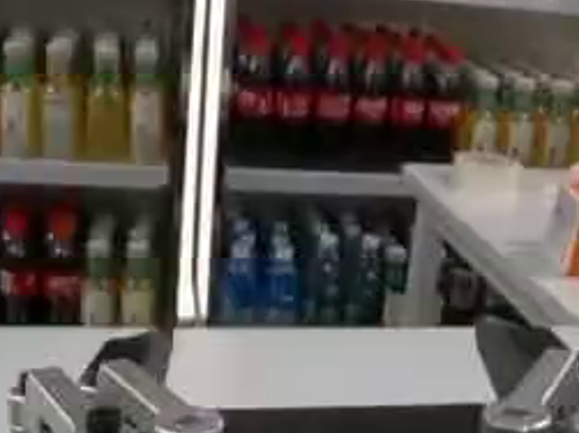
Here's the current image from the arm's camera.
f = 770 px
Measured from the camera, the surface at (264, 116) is one hundred thirty-five centimetres away.
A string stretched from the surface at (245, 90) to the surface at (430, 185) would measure thirty-nine centimetres.
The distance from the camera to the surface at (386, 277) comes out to one hundred forty-six centimetres.
